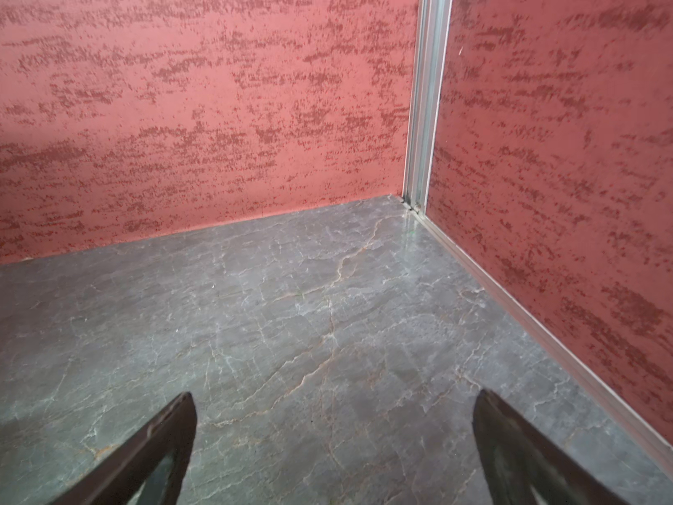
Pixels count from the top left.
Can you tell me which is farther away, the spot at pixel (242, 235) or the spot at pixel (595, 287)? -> spot at pixel (242, 235)
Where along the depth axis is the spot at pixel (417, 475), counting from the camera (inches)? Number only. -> 7.3
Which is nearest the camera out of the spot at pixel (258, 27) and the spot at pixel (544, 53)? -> spot at pixel (544, 53)
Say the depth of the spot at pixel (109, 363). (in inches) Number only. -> 10.2
